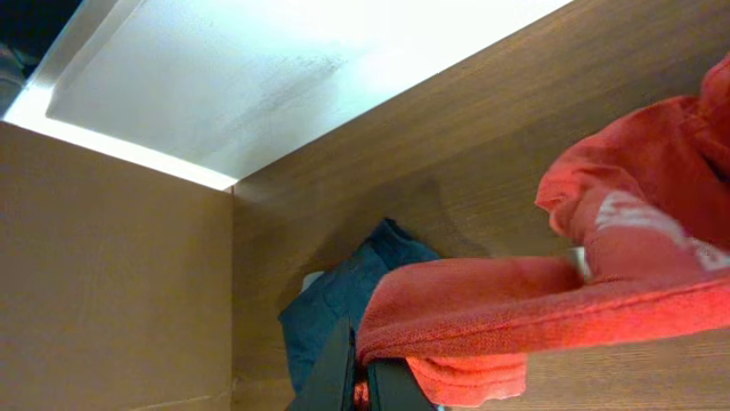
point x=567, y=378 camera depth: 0.395 meters
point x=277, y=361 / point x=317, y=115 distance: 0.437 meters
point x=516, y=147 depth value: 0.491 meters
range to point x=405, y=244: 0.485 meters
